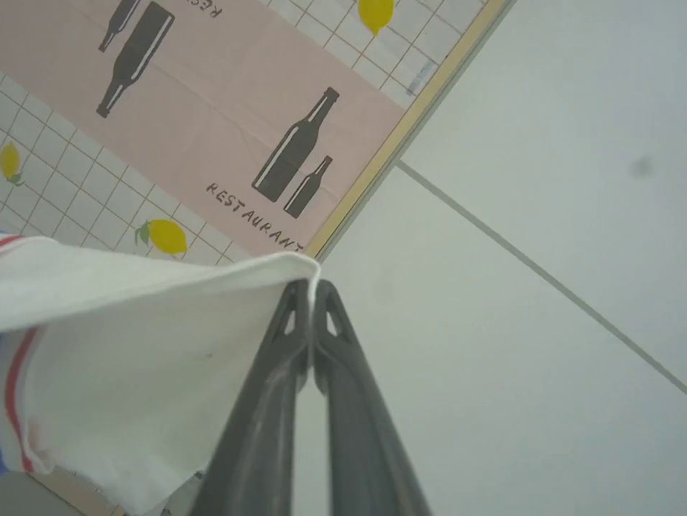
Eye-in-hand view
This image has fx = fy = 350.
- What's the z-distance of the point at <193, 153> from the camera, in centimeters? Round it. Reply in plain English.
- The point at <193, 153> lies at roughly 51 cm from the camera.
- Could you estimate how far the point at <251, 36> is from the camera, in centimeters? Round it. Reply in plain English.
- Seen from the camera, the point at <251, 36> lies at a depth of 49 cm.
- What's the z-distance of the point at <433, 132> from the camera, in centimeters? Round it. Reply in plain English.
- Seen from the camera, the point at <433, 132> lies at a depth of 71 cm.
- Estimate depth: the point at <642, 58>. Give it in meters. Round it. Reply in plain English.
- The estimated depth of the point at <642, 58> from the camera is 0.72 m.
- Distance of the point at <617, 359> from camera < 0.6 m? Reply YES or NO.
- NO.
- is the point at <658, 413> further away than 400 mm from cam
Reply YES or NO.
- YES.
